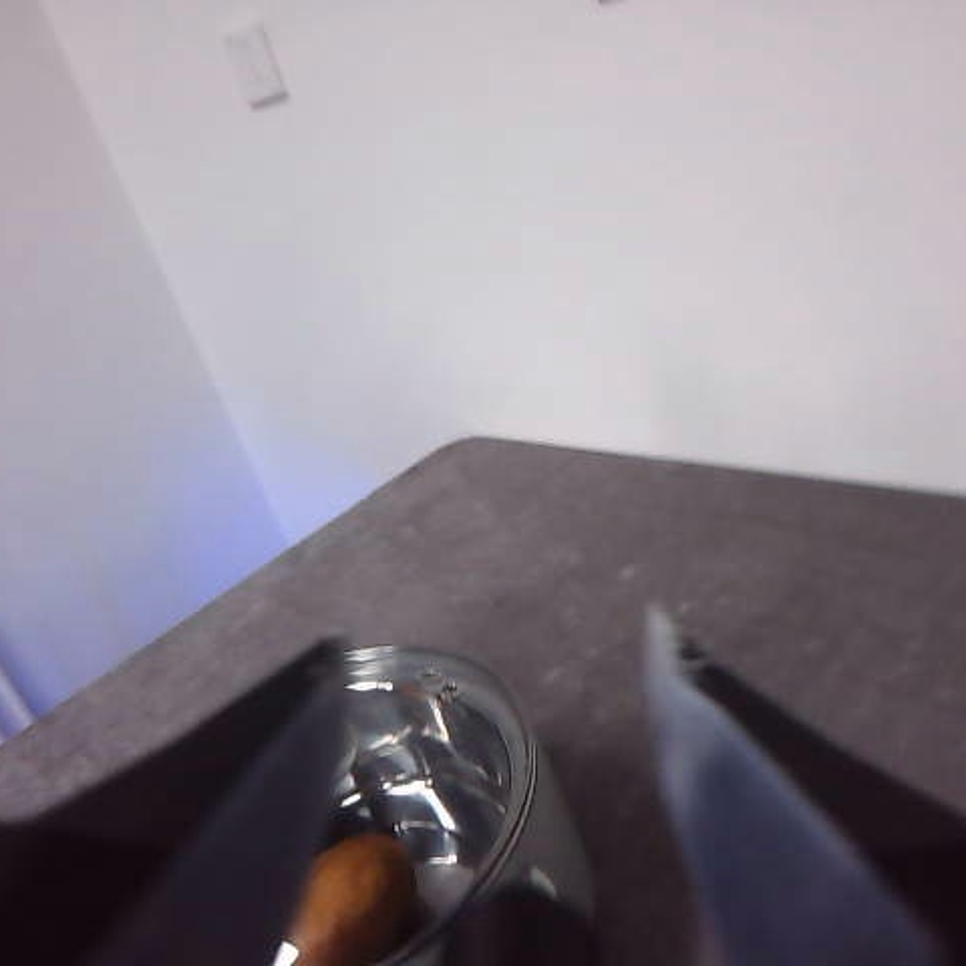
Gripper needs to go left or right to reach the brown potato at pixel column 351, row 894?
Left.
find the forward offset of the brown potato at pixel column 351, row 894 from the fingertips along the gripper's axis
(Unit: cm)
Approx. 24.3 cm.
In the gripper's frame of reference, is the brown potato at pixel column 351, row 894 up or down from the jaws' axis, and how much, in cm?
Down: 29.5 cm.
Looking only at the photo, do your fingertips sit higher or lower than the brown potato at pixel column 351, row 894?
Higher.
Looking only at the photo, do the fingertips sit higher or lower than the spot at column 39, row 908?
Higher.
